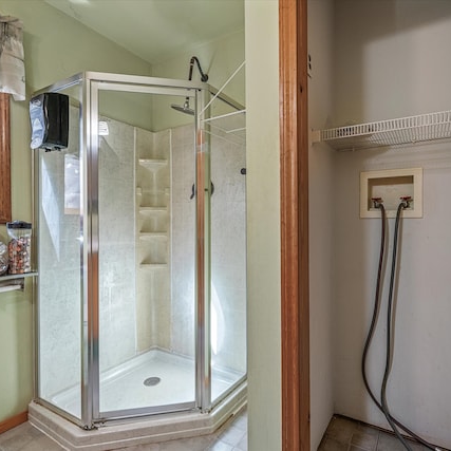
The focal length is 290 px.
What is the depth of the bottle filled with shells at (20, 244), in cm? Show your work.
Edge pixels: (19, 220), (19, 274)
Real size ≈ 29.9 cm
Size in the image = 274 − 220 = 54 px
Depth = focal length × real size / size in the image = 290 × 29.9 / 54 = 160.6 cm
